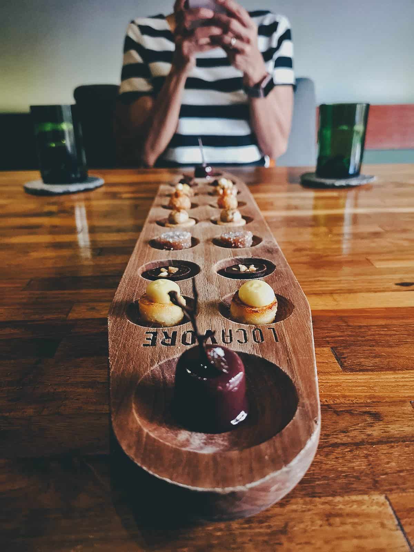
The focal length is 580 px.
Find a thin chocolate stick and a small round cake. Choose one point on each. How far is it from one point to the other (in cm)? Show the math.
Thin chocolate stick: pixel (193, 319), depth ≈ 30.1 cm
Small round cake: pixel (254, 303), depth ≈ 38.6 cm
Difference across the image ≈ 3.9 cm
Depth difference = 38.6 − 30.1 = 8.5 cm
Straight-line distance = √(difference across the image² + depth difference²) = √(3.9² + 8.5²) = 9.4 cm
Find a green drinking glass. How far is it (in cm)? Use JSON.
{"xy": [59, 144], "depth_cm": 78.8}
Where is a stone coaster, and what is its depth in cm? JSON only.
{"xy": [62, 187], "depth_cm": 80.8}
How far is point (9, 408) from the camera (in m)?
0.336
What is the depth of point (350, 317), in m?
0.421
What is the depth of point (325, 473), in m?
0.298
